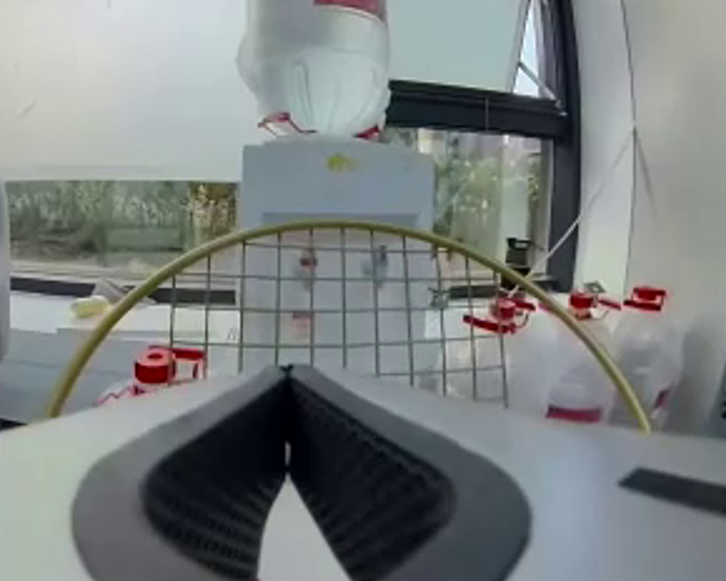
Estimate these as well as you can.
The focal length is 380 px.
farther from camera: the spot at (131, 13) or the spot at (614, 221)? -> The spot at (614, 221).
farther from camera: the spot at (111, 51) or the spot at (494, 174)? -> The spot at (494, 174).
Need depth of the spot at (524, 371) from the camera. -> 915 mm.
Please tell me the depth of the spot at (196, 6) as seen from the camera. -> 890 mm.
Depth to the spot at (464, 361), please. -> 886 mm.
Estimate, in the real 3D scene, the distance from the spot at (524, 371) to the spot at (131, 13). -> 1534 mm.
